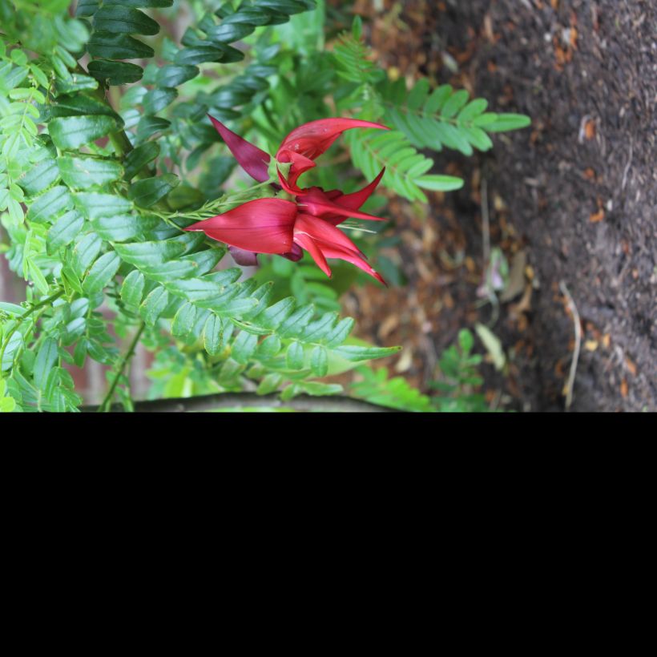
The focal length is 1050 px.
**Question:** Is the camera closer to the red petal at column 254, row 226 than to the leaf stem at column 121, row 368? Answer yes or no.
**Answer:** Yes.

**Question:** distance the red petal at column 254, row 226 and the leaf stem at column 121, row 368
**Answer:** ~12.0 centimeters.

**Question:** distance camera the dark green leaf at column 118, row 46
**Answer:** ~38.5 centimeters.

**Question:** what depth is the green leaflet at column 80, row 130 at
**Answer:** ~35.7 centimeters.

